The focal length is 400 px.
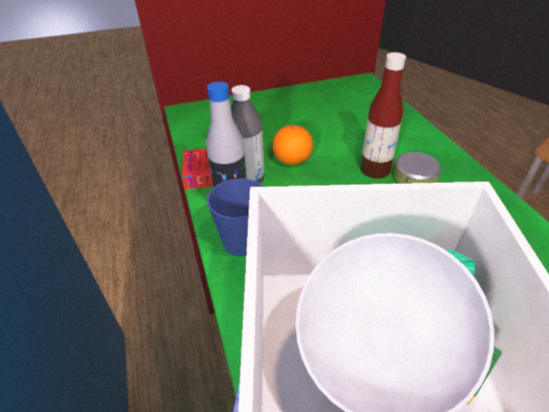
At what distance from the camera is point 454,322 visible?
40.5cm

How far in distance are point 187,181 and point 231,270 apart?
0.222 m

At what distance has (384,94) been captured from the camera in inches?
26.58

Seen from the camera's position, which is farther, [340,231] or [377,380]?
[340,231]

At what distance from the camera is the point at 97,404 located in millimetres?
1067

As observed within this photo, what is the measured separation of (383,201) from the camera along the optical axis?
505 mm

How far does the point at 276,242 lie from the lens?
0.555 metres

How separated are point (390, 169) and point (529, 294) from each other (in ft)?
1.344

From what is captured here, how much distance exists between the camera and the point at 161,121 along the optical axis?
279.7 centimetres

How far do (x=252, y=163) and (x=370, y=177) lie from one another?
9.29 inches

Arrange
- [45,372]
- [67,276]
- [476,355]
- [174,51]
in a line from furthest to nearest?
[67,276] → [174,51] → [45,372] → [476,355]

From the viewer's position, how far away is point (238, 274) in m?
0.614

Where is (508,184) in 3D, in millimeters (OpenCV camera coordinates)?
(1314, -121, 2214)

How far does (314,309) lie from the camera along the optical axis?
1.427 ft

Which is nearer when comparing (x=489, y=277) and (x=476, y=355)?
(x=476, y=355)

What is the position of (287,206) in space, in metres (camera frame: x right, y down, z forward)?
(0.017, 0.001, 0.508)

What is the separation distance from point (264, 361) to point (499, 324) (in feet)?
0.936

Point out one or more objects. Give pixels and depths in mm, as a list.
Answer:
- cup (232, 205): 653 mm
- can (416, 169): 742 mm
- bottle (384, 121): 693 mm
